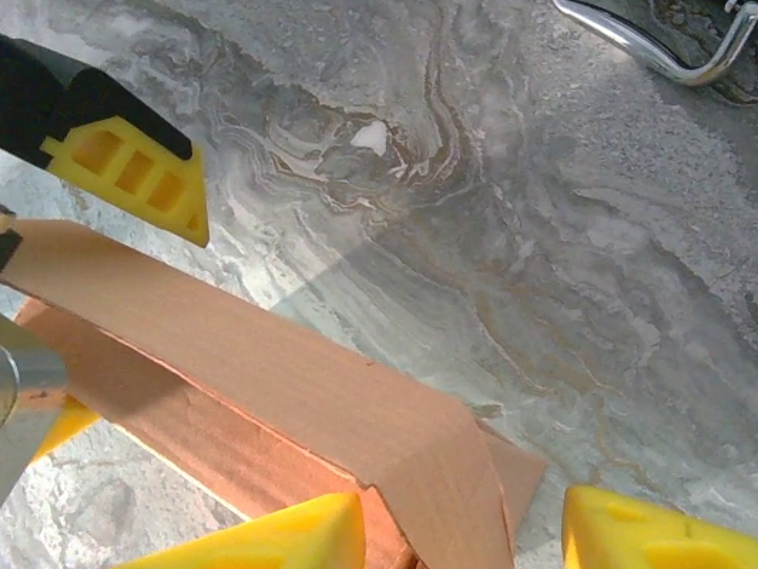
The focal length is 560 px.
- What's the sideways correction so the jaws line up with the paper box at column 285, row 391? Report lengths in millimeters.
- left: 35 millimeters
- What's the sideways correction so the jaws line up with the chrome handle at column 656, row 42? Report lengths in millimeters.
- right: 86 millimeters
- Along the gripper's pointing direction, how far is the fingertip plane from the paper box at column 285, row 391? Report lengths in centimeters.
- 2.3 centimeters
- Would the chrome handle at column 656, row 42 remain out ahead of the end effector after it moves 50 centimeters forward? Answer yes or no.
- no
